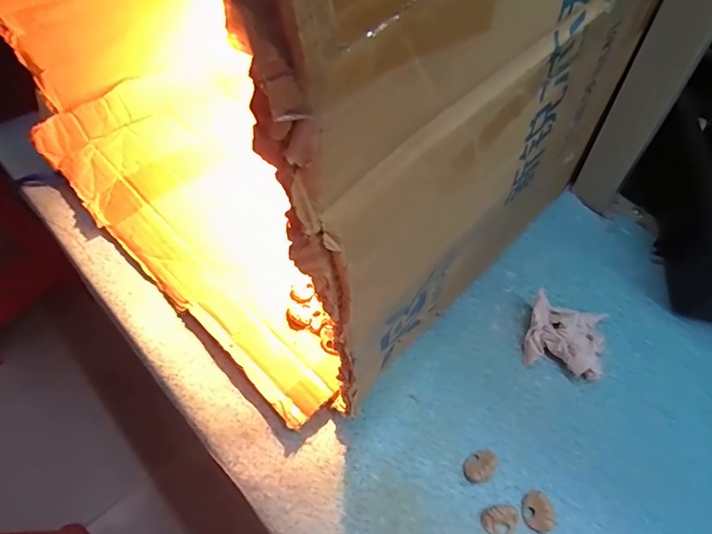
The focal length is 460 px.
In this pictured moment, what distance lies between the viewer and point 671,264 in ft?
1.262

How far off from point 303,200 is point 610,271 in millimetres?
352

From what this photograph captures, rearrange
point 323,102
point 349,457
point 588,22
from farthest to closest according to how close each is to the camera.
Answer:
1. point 349,457
2. point 588,22
3. point 323,102

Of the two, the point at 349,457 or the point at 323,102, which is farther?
the point at 349,457

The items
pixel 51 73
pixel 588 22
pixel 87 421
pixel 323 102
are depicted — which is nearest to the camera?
pixel 323 102

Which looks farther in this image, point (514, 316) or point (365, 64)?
point (514, 316)

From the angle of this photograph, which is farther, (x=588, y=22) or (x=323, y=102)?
(x=588, y=22)

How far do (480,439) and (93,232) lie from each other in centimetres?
39.2

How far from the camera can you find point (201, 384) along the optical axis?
36.6 cm

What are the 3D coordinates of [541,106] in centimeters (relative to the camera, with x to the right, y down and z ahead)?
(10.7, -9.2, 25.5)

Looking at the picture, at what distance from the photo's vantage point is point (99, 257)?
0.440m

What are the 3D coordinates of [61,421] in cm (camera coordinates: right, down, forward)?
(-95.5, 50.7, 162.2)

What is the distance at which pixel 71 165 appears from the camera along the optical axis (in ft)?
1.601

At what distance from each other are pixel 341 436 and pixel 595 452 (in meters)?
0.186

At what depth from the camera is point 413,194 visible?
0.196 meters

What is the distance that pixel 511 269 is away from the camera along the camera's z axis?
409 mm

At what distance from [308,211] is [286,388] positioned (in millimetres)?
229

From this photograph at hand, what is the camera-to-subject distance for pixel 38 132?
454 millimetres

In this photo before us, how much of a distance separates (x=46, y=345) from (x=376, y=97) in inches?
61.12

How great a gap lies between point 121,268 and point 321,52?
1.225 feet

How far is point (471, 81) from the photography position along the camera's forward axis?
0.187 meters

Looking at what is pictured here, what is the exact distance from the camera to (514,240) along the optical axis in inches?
16.63

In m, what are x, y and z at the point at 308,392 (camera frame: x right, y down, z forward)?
(-0.034, 0.092, 0.346)
